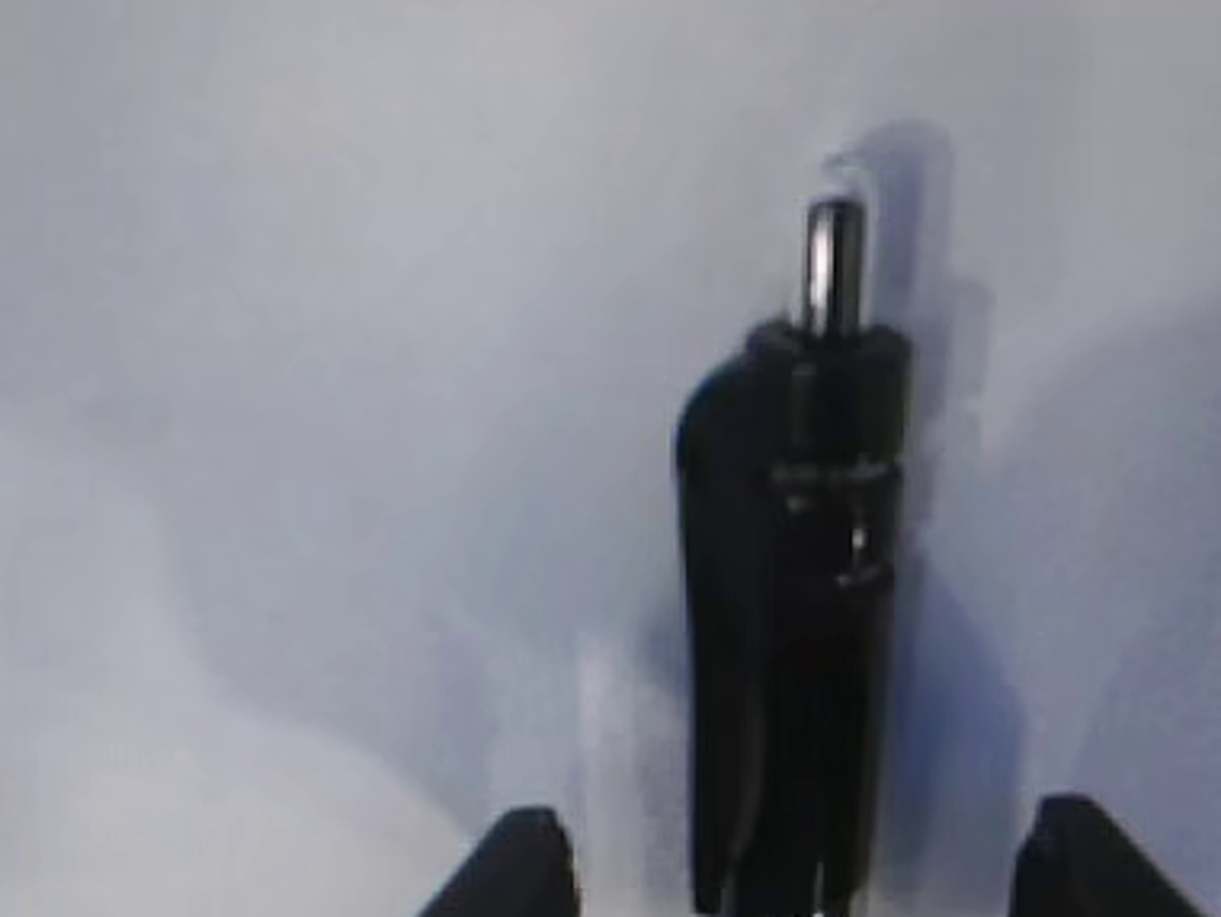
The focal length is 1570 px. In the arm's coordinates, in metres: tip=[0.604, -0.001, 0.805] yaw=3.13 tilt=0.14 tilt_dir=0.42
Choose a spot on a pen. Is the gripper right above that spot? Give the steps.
Pen: at (796, 774)
Where the gripper would land: (782, 849)
Gap right in the picture: about 0.001 m
Gap up in the picture: about 0.009 m
Picture right, in the arm's axes = (cos(yaw), sin(yaw)) = (cos(3.13), sin(3.13)) = (-1.000, 0.012)
Picture up, in the arm's axes = (-sin(yaw), cos(yaw)) = (-0.012, -1.000)
Move = gap right * picture right + gap up * picture up = 0.001 * (-1.000, 0.012) + 0.009 * (-0.012, -1.000) = (-0.001, -0.009) m
Target = tip + move = (0.604, -0.001) + (-0.001, -0.009) = (0.603, -0.010) m
Distance to move = sqrt((-0.001)^2 + (-0.009)^2) = 0.009 m
Lined up (within 0.02 m)? 0.009 < 0.02, so yes
